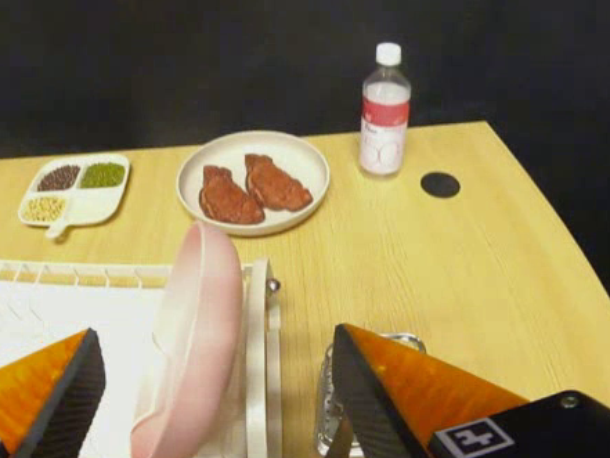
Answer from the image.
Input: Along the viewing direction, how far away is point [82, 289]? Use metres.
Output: 0.435
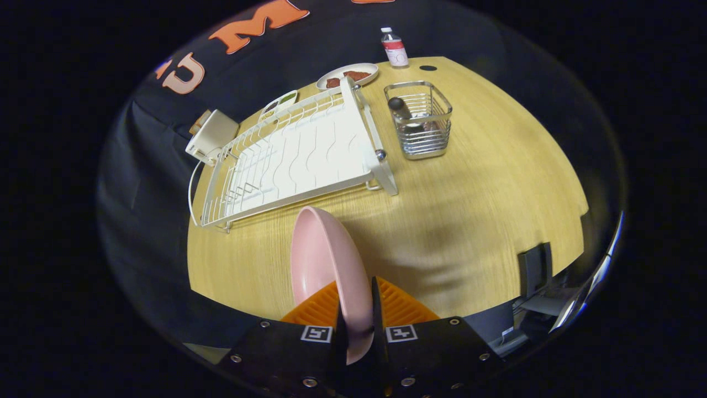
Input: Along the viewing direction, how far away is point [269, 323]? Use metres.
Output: 0.061
